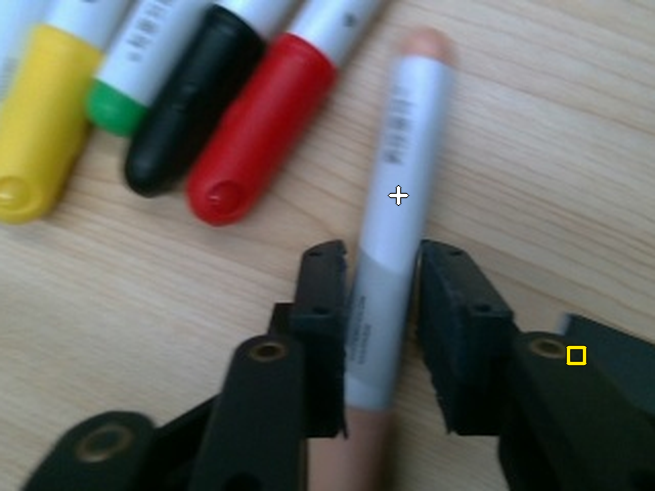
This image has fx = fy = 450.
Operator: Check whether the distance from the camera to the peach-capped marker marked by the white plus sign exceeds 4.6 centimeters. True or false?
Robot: True.
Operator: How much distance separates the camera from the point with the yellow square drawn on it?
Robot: Roughly 6.4 centimeters.
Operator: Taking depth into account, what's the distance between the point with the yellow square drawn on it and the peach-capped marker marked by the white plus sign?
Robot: Roughly 5.3 centimeters.
